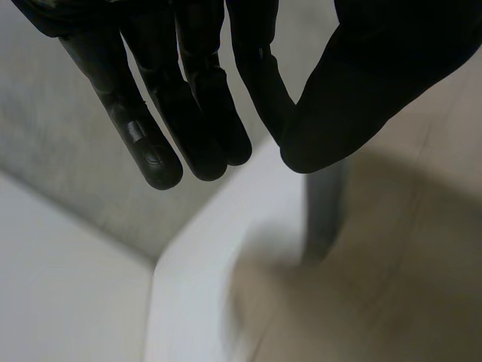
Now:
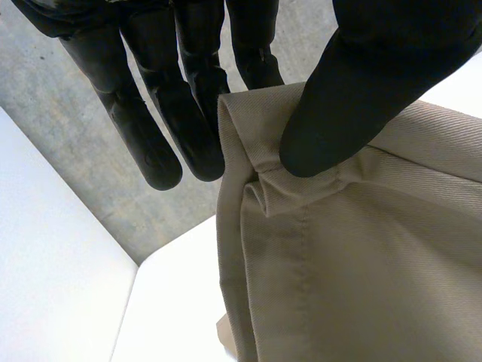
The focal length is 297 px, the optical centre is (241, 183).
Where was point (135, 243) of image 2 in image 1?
[144, 243]
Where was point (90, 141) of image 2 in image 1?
[58, 145]
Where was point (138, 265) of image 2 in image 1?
[154, 263]
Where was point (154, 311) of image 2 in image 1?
[178, 312]
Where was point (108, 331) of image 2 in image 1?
[134, 346]
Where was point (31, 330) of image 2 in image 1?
out of view
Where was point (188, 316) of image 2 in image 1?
[213, 310]
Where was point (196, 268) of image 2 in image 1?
[213, 253]
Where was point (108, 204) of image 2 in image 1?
[102, 208]
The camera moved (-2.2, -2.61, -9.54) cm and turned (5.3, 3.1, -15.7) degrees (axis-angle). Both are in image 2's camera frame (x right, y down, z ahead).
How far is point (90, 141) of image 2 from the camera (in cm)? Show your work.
Same point in image 1: (58, 145)
Lens distortion: small
Without the rotation = (58, 145) rotated by (-5.3, -3.1, 15.7) degrees = (52, 120)
Parallax in x = 52 − 90 = -38 px
Pixels from centre = 52 − 241 = -189 px
Depth = (focal length × move right − pixels from centre × move ahead) / parallax = (297 × (-2.2) − (-189) × (-9.54)) / (-38) = (-653.4 − 1803.06) / (-38) = -2456.46 / (-38) = 64.6 cm
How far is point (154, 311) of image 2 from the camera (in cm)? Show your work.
Same point in image 1: (178, 312)
Lens distortion: small
Without the rotation = (178, 312) rotated by (-5.3, -3.1, 15.7) degrees = (119, 322)
Parallax in x = 119 − 154 = -35 px
Pixels from centre = 119 − 241 = -122 px
Depth = (focal length × move right − pixels from centre × move ahead) / parallax = (297 × (-2.2) − (-122) × (-9.54)) / (-35) = (-653.4 − 1163.88) / (-35) = -1817.28 / (-35) = 51.9 cm
